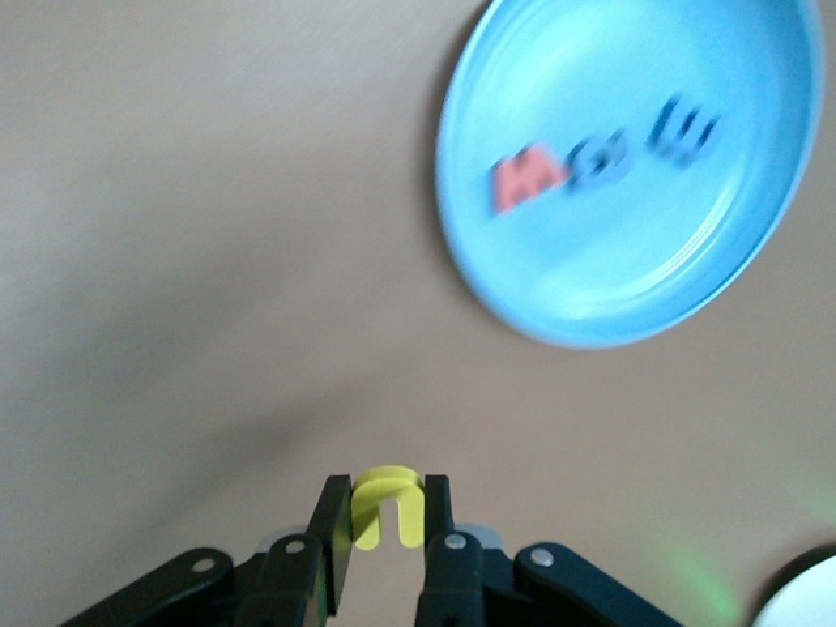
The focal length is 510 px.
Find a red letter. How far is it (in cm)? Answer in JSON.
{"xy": [525, 183], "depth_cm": 24.1}
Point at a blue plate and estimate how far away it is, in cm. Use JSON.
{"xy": [628, 169], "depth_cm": 25.1}
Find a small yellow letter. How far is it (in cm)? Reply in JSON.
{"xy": [410, 508], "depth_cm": 14.7}
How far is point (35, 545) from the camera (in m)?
0.268
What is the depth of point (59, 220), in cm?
21.0
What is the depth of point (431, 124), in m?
0.230
